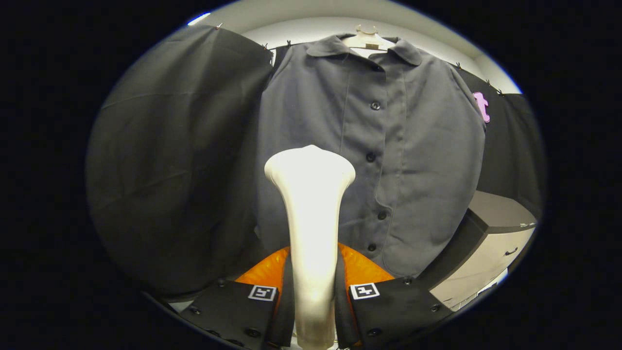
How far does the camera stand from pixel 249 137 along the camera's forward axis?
88.9cm

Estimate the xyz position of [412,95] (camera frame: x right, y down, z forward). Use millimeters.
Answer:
(176, -179, 205)

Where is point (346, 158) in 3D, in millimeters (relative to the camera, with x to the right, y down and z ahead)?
(51, -44, 260)

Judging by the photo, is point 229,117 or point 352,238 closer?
point 352,238

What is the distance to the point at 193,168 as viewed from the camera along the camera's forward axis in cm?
54.1

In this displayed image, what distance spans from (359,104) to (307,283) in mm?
287

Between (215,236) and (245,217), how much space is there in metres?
0.26

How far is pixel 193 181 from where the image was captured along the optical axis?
1.823 feet

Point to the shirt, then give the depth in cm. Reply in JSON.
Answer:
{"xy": [418, 160], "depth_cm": 22.6}

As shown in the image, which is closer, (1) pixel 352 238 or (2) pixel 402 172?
(2) pixel 402 172

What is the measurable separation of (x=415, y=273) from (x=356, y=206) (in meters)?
0.22

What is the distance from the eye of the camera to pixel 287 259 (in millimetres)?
110

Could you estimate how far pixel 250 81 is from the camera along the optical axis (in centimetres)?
76.7

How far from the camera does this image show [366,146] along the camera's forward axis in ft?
0.81

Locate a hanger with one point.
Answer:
(368,41)

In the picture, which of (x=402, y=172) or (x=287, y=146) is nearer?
(x=402, y=172)

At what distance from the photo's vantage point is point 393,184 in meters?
0.24

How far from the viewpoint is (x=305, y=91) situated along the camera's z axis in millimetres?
252

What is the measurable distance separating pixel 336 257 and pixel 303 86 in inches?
12.18
